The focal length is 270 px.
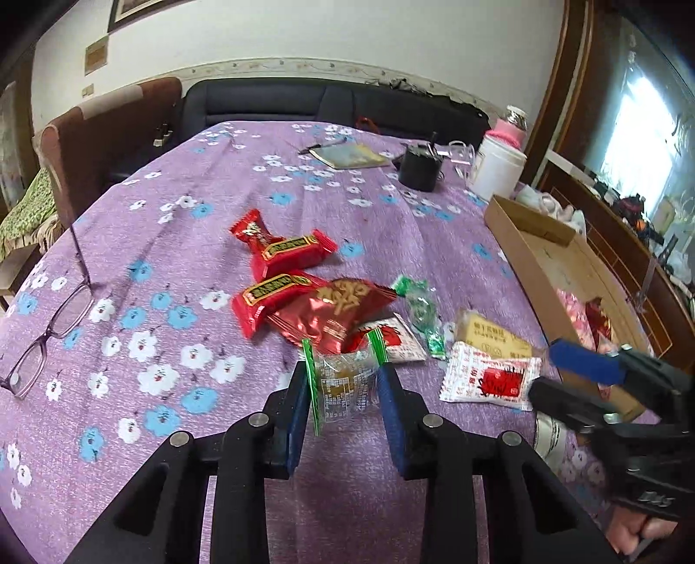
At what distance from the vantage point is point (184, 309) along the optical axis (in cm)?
15.9

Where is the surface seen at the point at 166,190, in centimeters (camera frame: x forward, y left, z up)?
(25.2, 21.6, 13.3)

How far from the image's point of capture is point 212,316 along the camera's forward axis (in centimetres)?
16.1

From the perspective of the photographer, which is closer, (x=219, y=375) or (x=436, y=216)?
(x=219, y=375)

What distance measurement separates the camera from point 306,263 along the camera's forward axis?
0.200 m

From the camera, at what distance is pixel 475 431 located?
0.135 m

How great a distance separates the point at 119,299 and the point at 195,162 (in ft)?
0.876

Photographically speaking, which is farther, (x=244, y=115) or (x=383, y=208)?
(x=244, y=115)

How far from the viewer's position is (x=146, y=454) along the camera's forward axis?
9.4cm

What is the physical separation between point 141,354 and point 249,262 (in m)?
0.107

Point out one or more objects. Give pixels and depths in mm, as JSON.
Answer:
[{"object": "white tub", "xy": [495, 167], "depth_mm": 342}, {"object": "black cup", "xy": [419, 167], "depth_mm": 326}, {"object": "purple flowered tablecloth", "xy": [216, 195], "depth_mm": 255}, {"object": "notebook", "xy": [352, 154], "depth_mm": 390}, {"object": "green candy wrapper", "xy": [419, 303], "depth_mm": 180}]

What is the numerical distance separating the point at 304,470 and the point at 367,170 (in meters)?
0.385

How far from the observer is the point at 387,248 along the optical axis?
0.777ft

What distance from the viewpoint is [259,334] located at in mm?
158

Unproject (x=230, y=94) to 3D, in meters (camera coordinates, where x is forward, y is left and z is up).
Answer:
(1.009, 0.599, 1.085)

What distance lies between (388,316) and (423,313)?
25 mm

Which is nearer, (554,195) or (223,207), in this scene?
(223,207)

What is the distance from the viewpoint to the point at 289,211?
24.8cm
